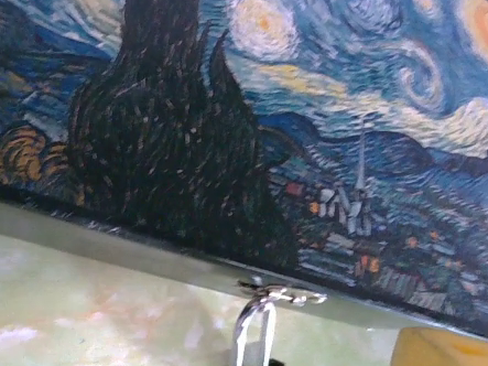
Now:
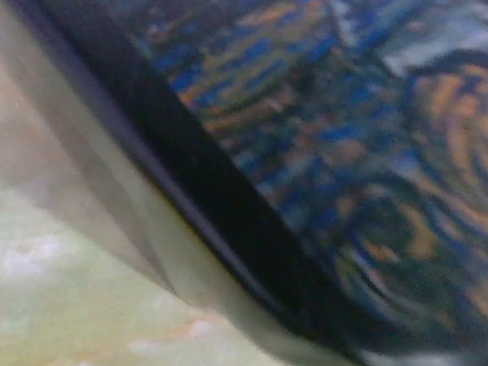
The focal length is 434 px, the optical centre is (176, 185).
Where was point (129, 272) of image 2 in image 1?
[62, 278]
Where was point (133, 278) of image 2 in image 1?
[64, 281]
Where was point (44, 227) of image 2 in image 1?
[16, 243]
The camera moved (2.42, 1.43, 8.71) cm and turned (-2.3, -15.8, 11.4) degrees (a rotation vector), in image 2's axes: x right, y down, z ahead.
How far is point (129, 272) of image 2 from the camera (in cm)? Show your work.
In image 1: (62, 278)
Lens distortion: small
With the camera's turn undone = (62, 278) rotated by (2.3, 15.8, -11.4) degrees = (202, 266)
Shift in x = 202 − 129 = 73 px
Pixels from centre = 202 − 176 = 26 px
Depth = (focal length × move right − pixels from centre × move ahead) ÷ shift = (434 × 2.42 − 26 × 8.71) ÷ 73 = (1050.28 − 226.46) ÷ 73 = 823.82 ÷ 73 = 11.3 cm
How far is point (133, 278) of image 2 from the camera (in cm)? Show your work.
In image 1: (64, 281)
Lens distortion: small
With the camera's turn undone = (64, 281) rotated by (2.3, 15.8, -11.4) degrees = (204, 268)
Shift in x = 204 − 133 = 71 px
Pixels from centre = 204 − 176 = 28 px
Depth = (focal length × move right − pixels from centre × move ahead) ÷ shift = (434 × 2.42 − 28 × 8.71) ÷ 71 = (1050.28 − 243.88) ÷ 71 = 806.4 ÷ 71 = 11.4 cm
